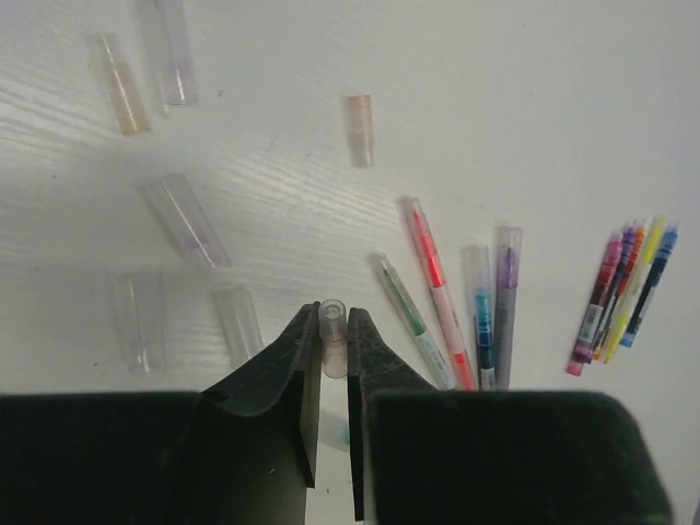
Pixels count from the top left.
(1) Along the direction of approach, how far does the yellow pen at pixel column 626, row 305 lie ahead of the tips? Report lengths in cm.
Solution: 11.9 centimetres
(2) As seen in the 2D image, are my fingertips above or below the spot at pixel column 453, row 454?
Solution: above
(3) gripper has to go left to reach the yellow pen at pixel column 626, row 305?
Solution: no
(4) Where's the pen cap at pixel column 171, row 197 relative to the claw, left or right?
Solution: left
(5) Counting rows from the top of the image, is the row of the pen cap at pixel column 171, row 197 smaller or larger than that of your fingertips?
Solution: smaller
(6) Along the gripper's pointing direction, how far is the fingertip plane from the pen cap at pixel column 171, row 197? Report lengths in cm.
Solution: 4.7 centimetres
